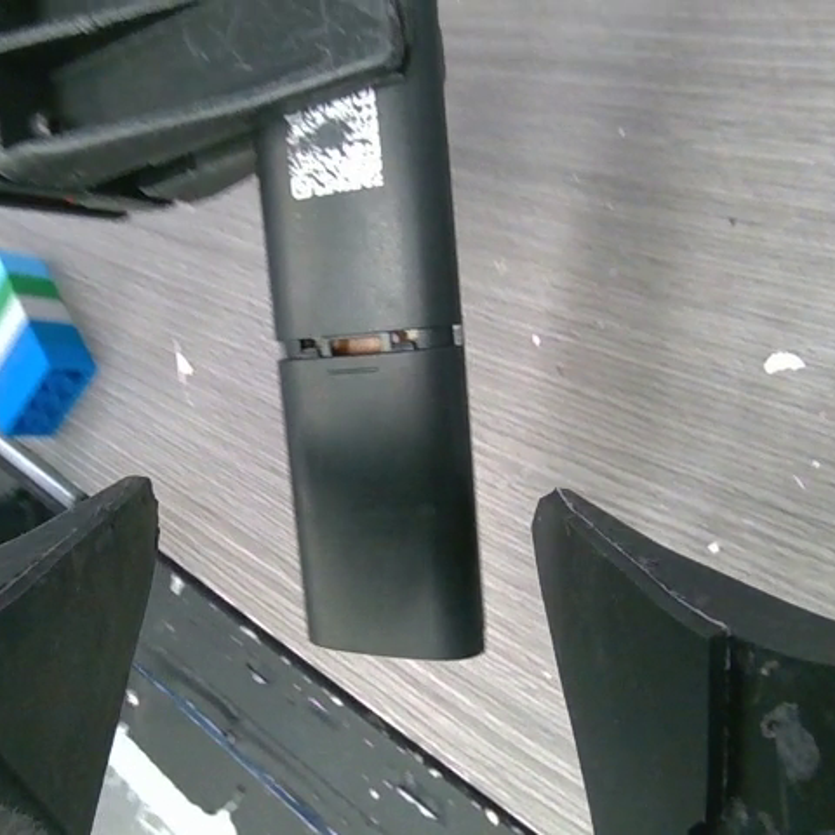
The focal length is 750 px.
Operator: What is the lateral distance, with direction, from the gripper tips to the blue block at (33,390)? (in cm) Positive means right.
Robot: -18
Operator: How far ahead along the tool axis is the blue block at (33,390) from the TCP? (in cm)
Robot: 20
